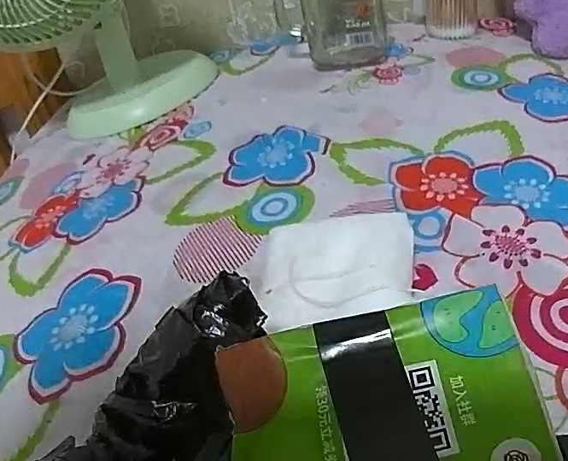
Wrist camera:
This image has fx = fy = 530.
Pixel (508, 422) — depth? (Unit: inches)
Approximately 3.7 inches.
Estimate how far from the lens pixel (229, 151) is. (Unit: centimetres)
That's 39.3 centimetres.
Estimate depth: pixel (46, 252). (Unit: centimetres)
Approximately 35.6 centimetres.
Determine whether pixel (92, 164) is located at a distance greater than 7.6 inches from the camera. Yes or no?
Yes
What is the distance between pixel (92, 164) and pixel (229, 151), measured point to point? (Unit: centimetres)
Best guess: 14.1 centimetres.
